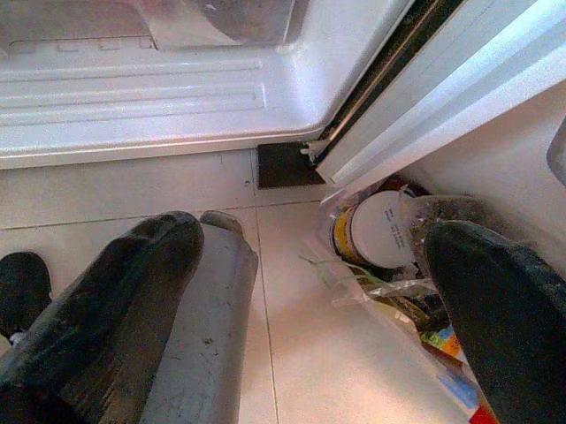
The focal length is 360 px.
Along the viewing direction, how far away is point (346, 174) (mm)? About 379 millimeters from the camera.
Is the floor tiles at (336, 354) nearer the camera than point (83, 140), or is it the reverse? That would be point (83, 140).
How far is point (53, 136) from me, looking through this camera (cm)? Estimated at 46.1 centimeters.
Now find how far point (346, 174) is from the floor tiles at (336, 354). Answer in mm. It comes to 337 millimeters.
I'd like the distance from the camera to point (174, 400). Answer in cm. Maybe 8.8 centimeters.
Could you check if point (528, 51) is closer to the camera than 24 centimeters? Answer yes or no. yes
